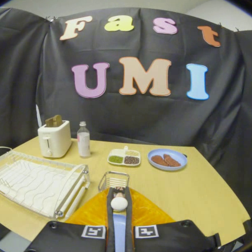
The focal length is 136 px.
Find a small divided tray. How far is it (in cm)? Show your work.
Location: (124, 157)
Opposite edges: (108, 154), (140, 157)
Size in the image = sqrt((140 - 108)**2 + (157 - 154)**2) = 32 px
True size ~ 16.2 cm
Distance from the camera = focal length * true size / size in the image = 136 * 16.2 / 32 = 68.8 cm
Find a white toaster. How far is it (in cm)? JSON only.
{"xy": [54, 138], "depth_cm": 59.4}
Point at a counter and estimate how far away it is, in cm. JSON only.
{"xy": [205, 189], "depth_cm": 42.1}
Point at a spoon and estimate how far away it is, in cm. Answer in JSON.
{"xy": [119, 204], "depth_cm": 10.4}
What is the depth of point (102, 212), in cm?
9.3
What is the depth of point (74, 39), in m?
0.788
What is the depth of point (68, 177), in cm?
29.4
